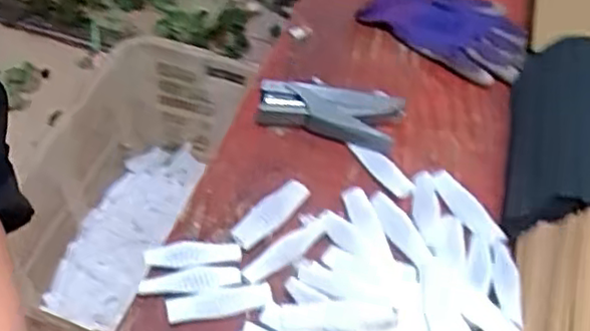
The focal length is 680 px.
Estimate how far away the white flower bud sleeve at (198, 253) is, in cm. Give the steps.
Edge pixels: (143, 259), (241, 248)
True size ≈ 8.9 cm
Apparent size = √((241 − 143)² + (259 − 248)²) = 99 px
Depth = focal length × true size / apparent size = 680 × 8.9 / 99 = 61.1 cm
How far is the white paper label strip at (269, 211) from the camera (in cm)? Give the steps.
Edge pixels: (235, 243), (304, 186)
True size ≈ 8.6 cm
Apparent size = √((304 − 235)² + (243 − 186)²) = 89 px
Depth = focal length × true size / apparent size = 680 × 8.6 / 89 = 65.7 cm
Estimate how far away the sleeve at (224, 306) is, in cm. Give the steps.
Edge pixels: (166, 311), (271, 296)
True size ≈ 9.2 cm
Apparent size = √((271 − 166)² + (311 − 296)²) = 106 px
Depth = focal length × true size / apparent size = 680 × 9.2 / 106 = 59.0 cm
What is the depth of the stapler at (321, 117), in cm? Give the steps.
Edge pixels: (261, 81), (400, 115)
True size ≈ 14.9 cm
Apparent size = √((400 − 261)² + (115 − 81)²) = 143 px
Depth = focal length × true size / apparent size = 680 × 14.9 / 143 = 70.9 cm
